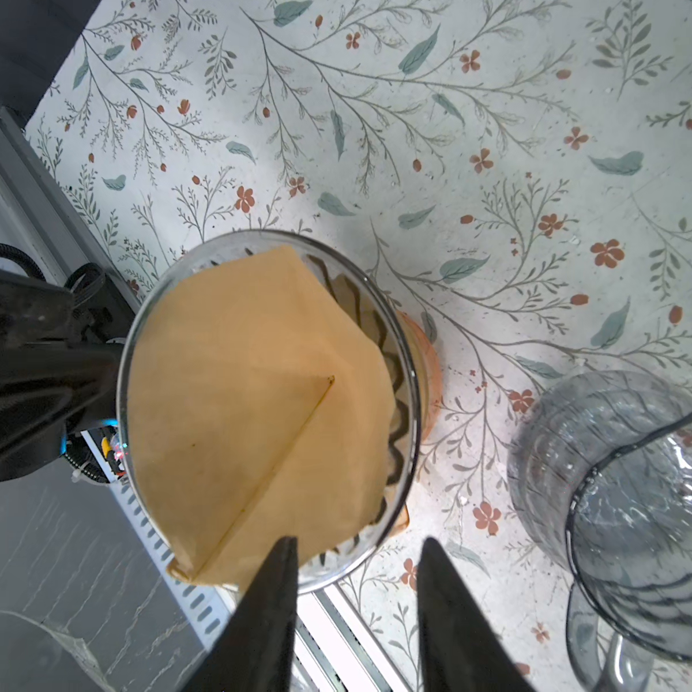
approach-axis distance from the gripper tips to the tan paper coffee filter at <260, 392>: 7.7 centimeters
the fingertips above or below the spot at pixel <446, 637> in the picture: above
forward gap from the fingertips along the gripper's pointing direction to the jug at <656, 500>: 9.5 centimeters
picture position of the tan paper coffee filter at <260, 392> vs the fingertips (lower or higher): higher
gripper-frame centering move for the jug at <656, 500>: 17.3 centimeters to the right, 9.0 centimeters down
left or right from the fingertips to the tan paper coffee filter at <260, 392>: left
